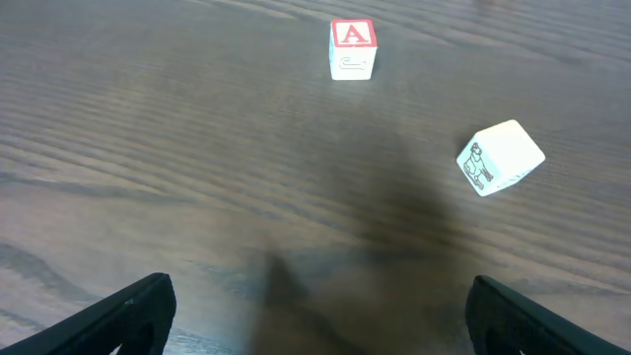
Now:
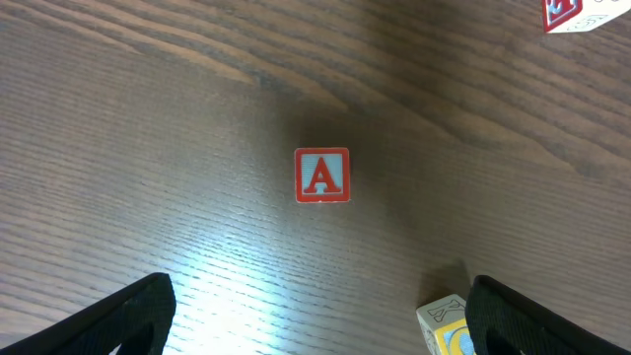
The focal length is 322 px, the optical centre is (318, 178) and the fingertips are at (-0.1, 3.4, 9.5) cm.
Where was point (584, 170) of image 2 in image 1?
[566, 61]
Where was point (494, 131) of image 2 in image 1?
[482, 40]
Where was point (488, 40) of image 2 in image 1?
out of view
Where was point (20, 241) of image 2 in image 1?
[94, 110]
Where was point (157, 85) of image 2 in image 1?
[225, 21]
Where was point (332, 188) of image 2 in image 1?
[362, 40]
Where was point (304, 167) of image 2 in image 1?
[338, 29]
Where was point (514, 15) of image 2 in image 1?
out of view
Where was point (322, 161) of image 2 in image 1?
[352, 26]
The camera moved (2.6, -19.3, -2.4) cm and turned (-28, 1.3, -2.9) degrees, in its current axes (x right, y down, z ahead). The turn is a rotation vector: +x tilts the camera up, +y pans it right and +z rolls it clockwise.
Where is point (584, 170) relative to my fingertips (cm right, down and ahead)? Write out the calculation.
In image 1: (566, 61)
Lens distortion: small
Corrected for the turn = (566, 61) rotated by (28, -1.3, 2.9) degrees = (658, -152)
Shift in y = -152 - 170 = -322 px
Pixels from centre = -152 - 178 = -330 px
Depth = (focal length * move down - pixels from centre * move ahead) / shift = (322 * (-19.3) - (-330) * (-2.4)) / (-322) = (-6214.6 - 792) / (-322) = -7006.6 / (-322) = 21.8 cm
Right of the camera ≈ 18.3 cm
Down from the camera ≈ -0.6 cm
Offset = (right, down, depth) - fingertips = (18.3, -0.6, 21.8) - (-0.1, 3.4, 9.5) = (18.4, -4.0, 12.3) cm
Between the fingers? no
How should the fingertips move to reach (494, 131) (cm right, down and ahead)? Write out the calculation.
In image 1: (482, 40)
Lens distortion: small
Corrected for the turn = (482, 40) rotated by (28, -1.3, 2.9) degrees = (558, -202)
Shift in y = -202 - 131 = -333 px
Pixels from centre = -202 - 178 = -380 px
Depth = (focal length * move down - pixels from centre * move ahead) / shift = (322 * (-19.3) - (-380) * (-2.4)) / (-333) = (-6214.6 - 912) / (-333) = -7126.6 / (-333) = 21.4 cm
Right of the camera = (x - centre x) * depth / focal length = (494 - 318) * 21.4 / 322 = 11.7 cm
Down from the camera = (y - centre y) * depth / focal length = (131 - 178) * 21.4 / 322 = -3.1 cm
Offset = (right, down, depth) - fingertips = (11.7, -3.1, 21.4) - (-0.1, 3.4, 9.5) = (11.8, -6.5, 11.9) cm
Between the fingers? no
